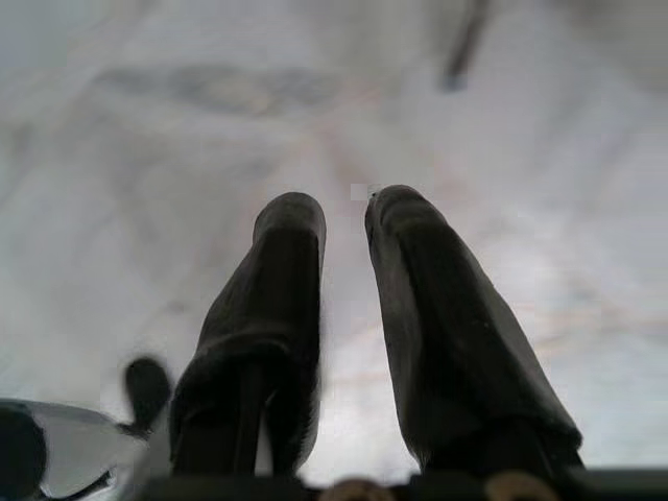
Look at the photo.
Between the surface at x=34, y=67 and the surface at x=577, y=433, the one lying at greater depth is the surface at x=34, y=67.
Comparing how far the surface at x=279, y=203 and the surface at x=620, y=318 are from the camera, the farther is the surface at x=620, y=318.
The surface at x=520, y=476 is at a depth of 0.07m.
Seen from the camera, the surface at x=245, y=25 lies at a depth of 0.70m.
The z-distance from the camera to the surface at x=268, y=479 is 0.06m.
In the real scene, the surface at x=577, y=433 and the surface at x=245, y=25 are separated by 0.77m, point to point.
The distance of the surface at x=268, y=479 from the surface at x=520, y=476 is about 0.04m.
